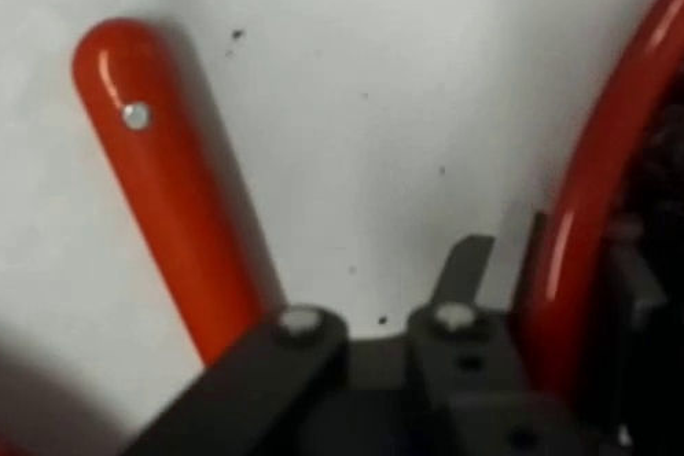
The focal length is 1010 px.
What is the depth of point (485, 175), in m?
0.193
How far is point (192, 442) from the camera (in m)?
0.102
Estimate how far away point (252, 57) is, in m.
0.184
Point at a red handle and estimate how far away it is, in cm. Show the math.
Location: (121, 67)
Opposite edges: (130, 204), (210, 168)
Size in the image = √((210 − 130)² + (204 − 168)²) = 88 px
Physical size ≈ 1.5 cm
Distance from the camera = focal length × physical size ÷ size in the image = 1010 × 1.5 ÷ 88 = 17.2 cm
